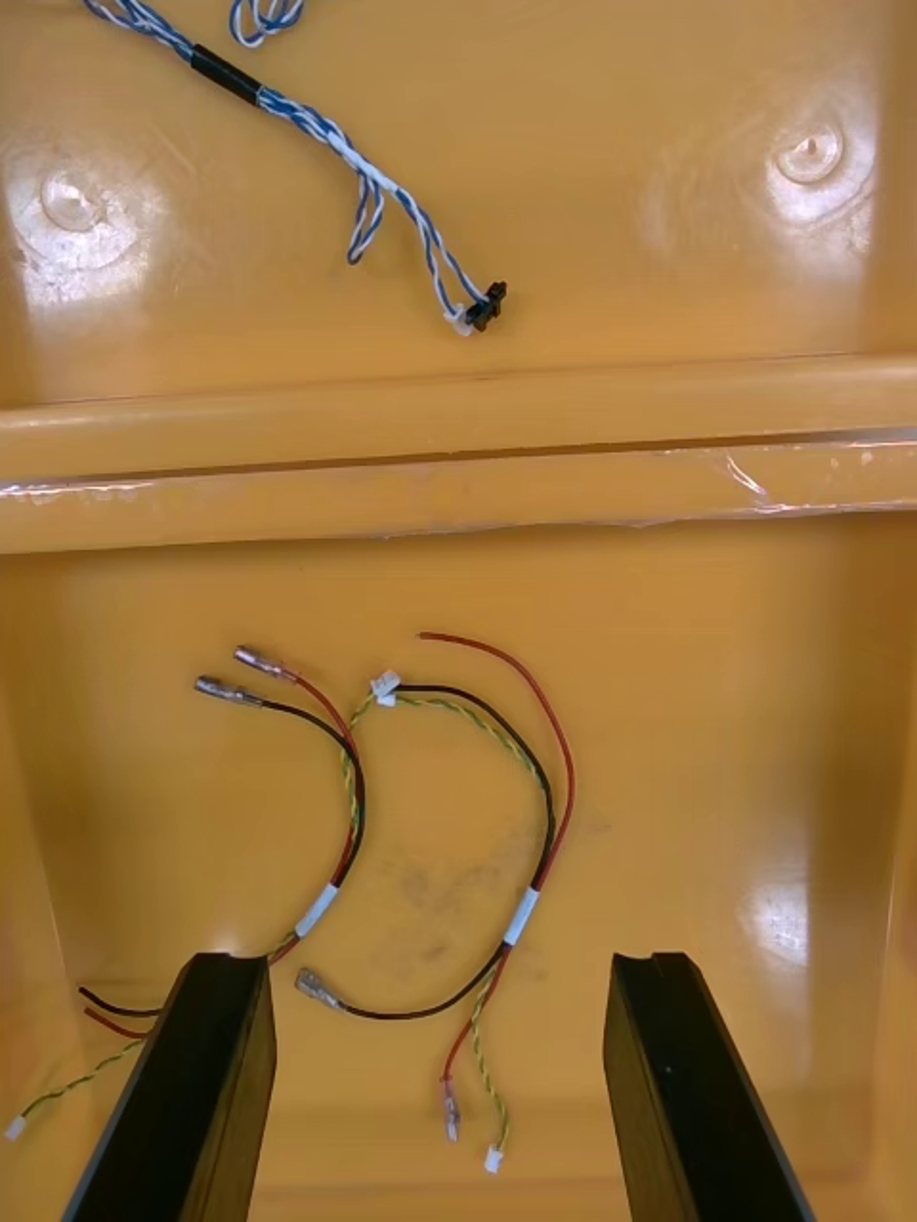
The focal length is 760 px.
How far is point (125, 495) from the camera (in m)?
0.168
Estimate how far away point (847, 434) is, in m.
0.163
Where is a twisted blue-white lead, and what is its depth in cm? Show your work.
Location: (249, 23)
Opposite edges: (230, 24), (295, 24)
Size in pixels = 295 − 230 = 65 px
True size ≈ 1.7 cm
Distance = focal length × true size ÷ size in pixels = 760 × 1.7 ÷ 65 = 19.9 cm
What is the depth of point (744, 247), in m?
0.212
